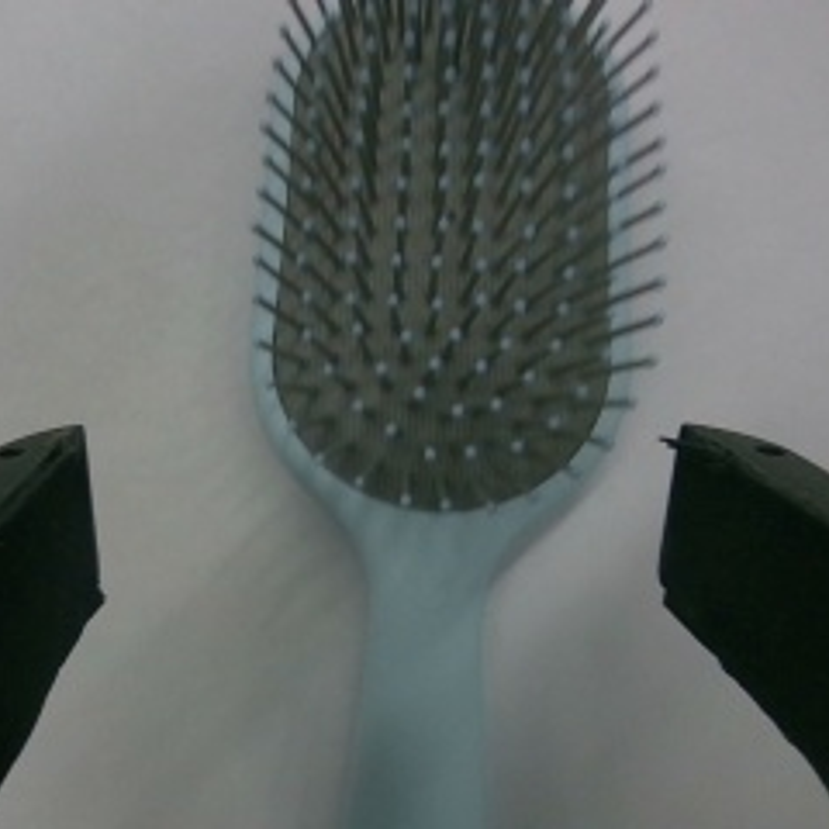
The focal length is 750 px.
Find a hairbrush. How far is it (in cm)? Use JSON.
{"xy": [454, 312], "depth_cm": 13.5}
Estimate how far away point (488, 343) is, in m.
0.13
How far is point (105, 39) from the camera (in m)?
0.17
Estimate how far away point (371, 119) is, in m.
0.14
